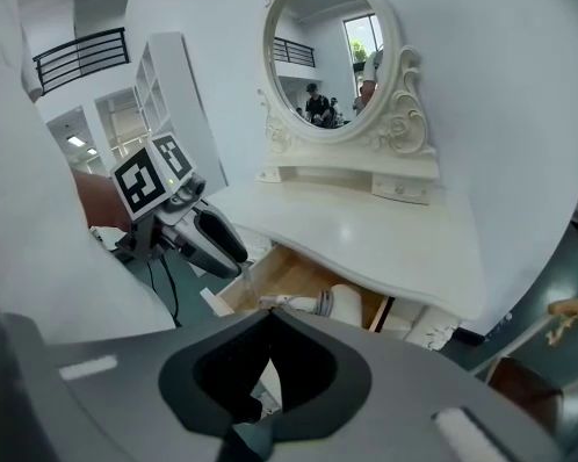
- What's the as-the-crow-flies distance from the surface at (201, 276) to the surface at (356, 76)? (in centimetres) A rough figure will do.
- About 171 cm.
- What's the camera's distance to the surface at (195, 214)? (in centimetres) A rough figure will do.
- The camera is 21 cm from the surface at (195, 214).
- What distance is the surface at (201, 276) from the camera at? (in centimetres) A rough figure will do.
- I'd say 145 cm.
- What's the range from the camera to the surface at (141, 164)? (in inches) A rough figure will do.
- The camera is 5 in from the surface at (141, 164).
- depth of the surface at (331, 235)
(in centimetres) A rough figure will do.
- Depth: 42 cm.
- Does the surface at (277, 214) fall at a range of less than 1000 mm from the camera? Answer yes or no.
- yes
